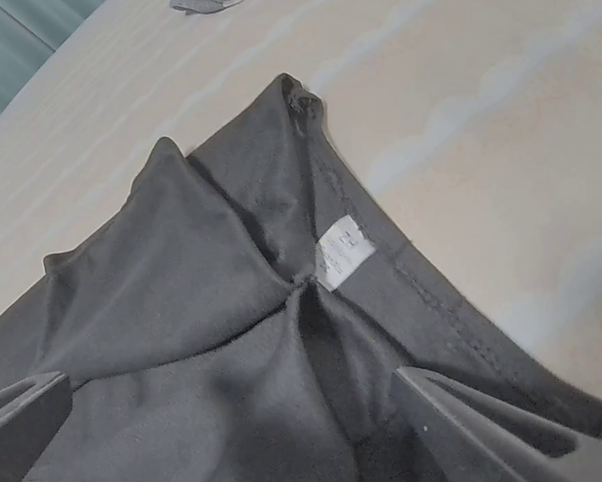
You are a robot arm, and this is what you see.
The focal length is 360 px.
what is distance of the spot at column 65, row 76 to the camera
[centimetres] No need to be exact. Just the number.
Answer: 60
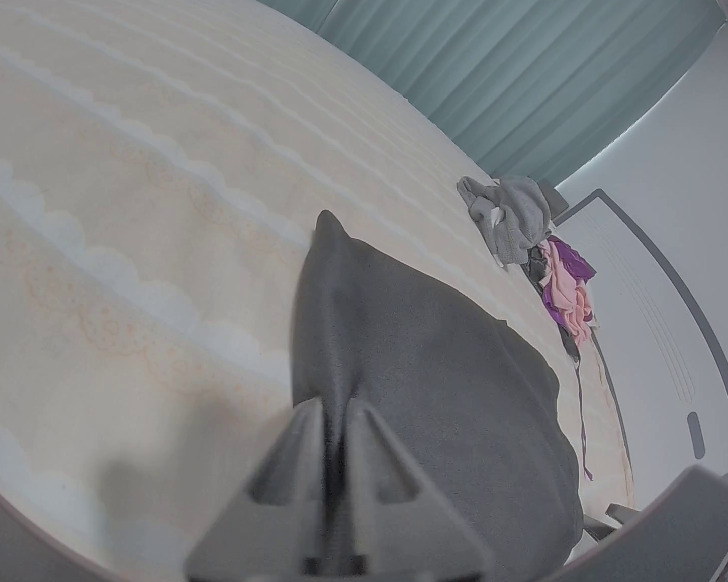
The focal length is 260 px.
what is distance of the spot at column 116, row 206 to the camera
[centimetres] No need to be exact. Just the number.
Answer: 8
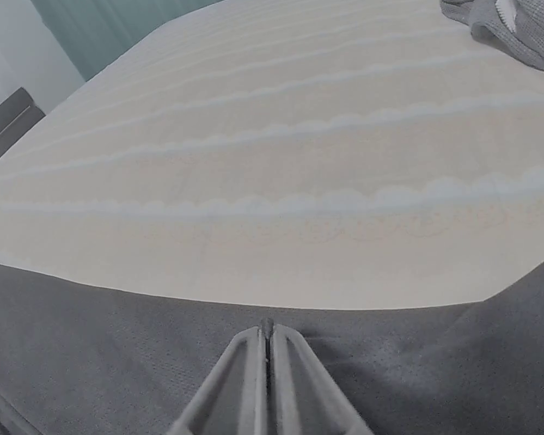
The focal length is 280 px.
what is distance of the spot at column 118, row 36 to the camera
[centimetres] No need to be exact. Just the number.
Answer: 155
